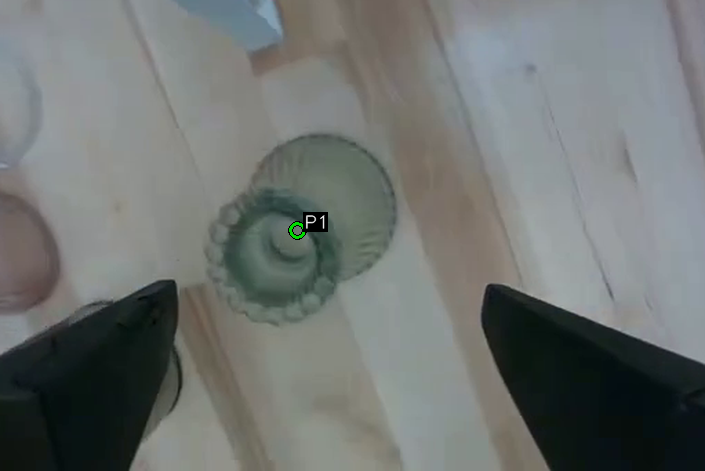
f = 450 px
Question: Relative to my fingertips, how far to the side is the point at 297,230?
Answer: 9 millimeters left

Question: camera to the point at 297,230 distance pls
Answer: ~128 millimeters

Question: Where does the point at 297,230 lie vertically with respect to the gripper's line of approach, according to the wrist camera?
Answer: 9 millimeters up

